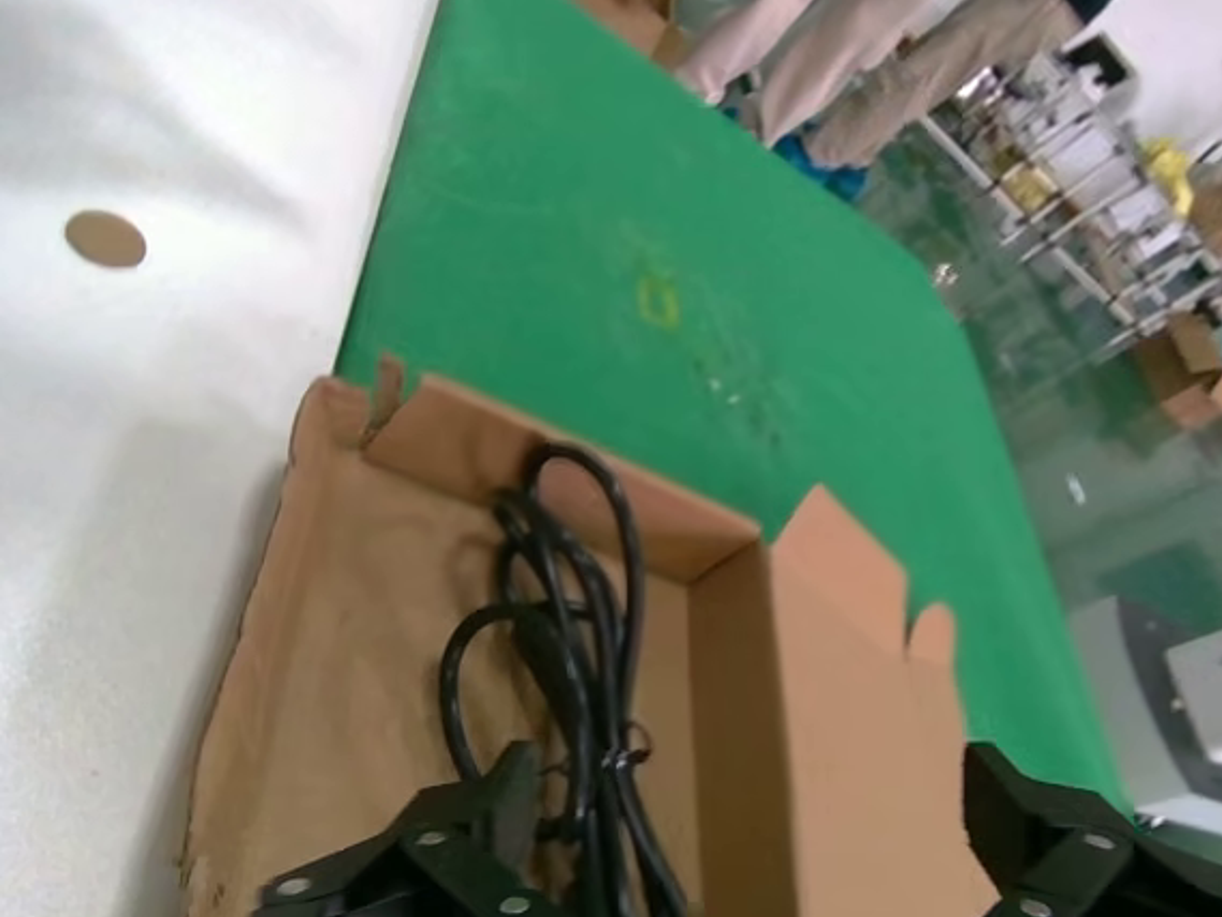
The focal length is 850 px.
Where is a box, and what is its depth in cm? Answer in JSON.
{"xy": [1186, 372], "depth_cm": 483.9}
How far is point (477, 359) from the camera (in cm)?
40.6
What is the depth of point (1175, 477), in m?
4.24
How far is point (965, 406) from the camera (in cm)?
78.2
